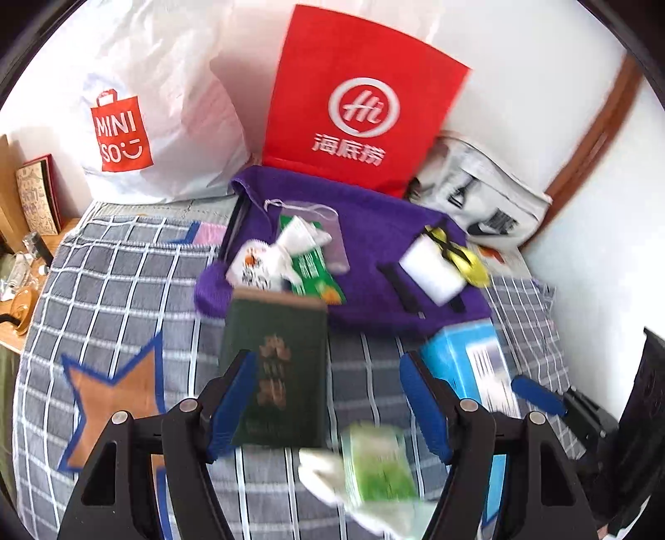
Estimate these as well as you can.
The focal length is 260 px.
Using depth, how far is the point at (520, 171) from the point at (412, 295)?
0.495 metres.
Using depth, how far is the point at (329, 472) from the point at (215, 398)?
0.147 metres.
Using depth, how far is the point at (242, 197) from the point at (472, 364)?
0.320 metres.
The point at (520, 171) vs the point at (242, 197): is the first one farther from the camera? Write 1 for yes and 0 for no.
1
From the camera, how far is the point at (215, 398)?
0.076 metres.
Depth difference? the point at (472, 364) vs. the point at (329, 472).
0.051 metres.
What is the distance between the camera and the point at (469, 111)?
0.343 metres.
How far does the point at (412, 295) lie from the point of view of this shot?
0.315 metres.
